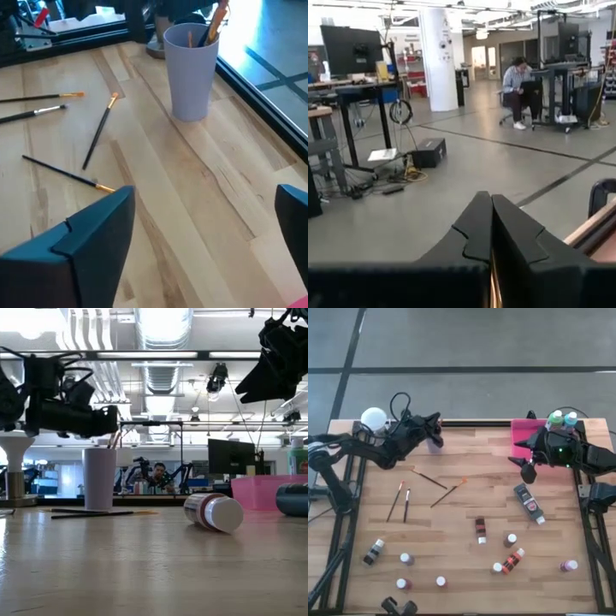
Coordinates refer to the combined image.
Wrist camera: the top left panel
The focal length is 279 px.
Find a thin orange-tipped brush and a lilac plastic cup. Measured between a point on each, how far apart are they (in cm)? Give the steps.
Thin orange-tipped brush: at (212, 20), depth ≈ 34.4 cm
Lilac plastic cup: at (191, 72), depth ≈ 37.8 cm
Difference across the image ≈ 6.1 cm
Depth difference = 37.8 - 34.4 = 3.4 cm
Total distance = sqrt(difference across the image^2 + depth difference^2) = sqrt(6.1^2 + 3.4^2) = 7.0 cm
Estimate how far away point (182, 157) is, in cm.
39.9
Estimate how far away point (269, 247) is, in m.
0.31
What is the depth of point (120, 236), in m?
0.09
